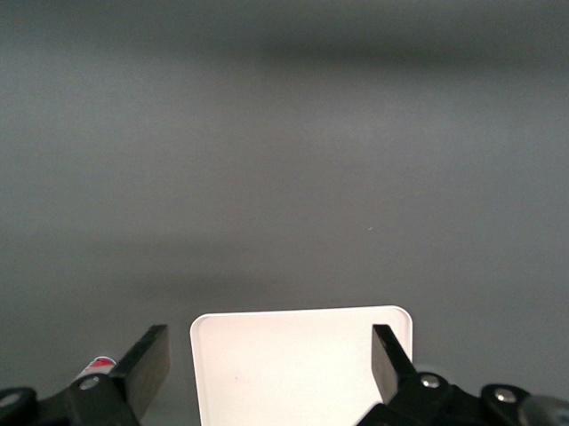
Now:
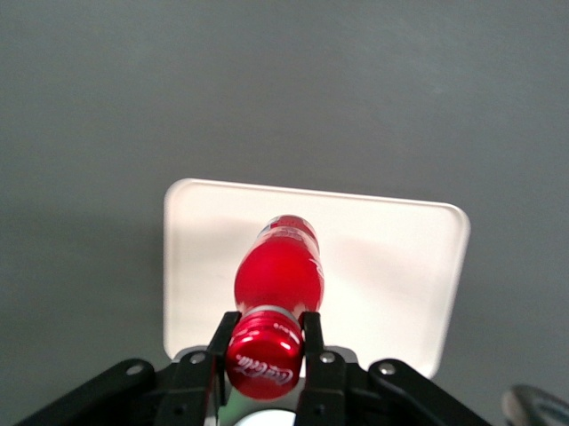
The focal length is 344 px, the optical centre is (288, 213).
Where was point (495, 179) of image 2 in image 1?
[422, 283]
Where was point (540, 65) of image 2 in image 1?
[436, 201]
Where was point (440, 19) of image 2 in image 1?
[357, 183]
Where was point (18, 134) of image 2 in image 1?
[78, 300]
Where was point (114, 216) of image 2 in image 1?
hidden
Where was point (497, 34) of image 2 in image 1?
[399, 186]
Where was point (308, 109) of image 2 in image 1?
[275, 256]
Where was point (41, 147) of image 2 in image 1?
[94, 307]
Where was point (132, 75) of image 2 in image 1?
[150, 252]
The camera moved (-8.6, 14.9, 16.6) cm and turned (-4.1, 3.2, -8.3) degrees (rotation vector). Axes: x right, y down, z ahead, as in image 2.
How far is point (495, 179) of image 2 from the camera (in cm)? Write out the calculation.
Match in image 1: (422, 283)
Lens distortion: small
With the camera's turn undone = (422, 283) rotated by (4.1, -3.2, 8.3) degrees = (389, 273)
Disparity in x = 389 - 495 = -106 px
Pixels from centre = 389 - 288 = 101 px
Depth = (focal length * move right - pixels from centre * move ahead) / disparity = (344 * (-8.6) - 101 * 16.6) / (-106) = (-2958.4 - 1676.6) / (-106) = -4635 / (-106) = 43.7 cm
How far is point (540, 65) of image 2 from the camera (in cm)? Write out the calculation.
Match in image 1: (436, 201)
Lens distortion: small
With the camera's turn undone = (436, 201) rotated by (4.1, -3.2, 8.3) degrees = (416, 197)
Disparity in y = 197 - 65 = 132 px
Pixels from centre = 197 - 213 = -16 px
Depth = (focal length * move down - pixels from centre * move ahead) / disparity = (344 * 14.9 - (-16) * 16.6) / 132 = (5125.6 - (-265.6)) / 132 = 5391.2 / 132 = 40.8 cm
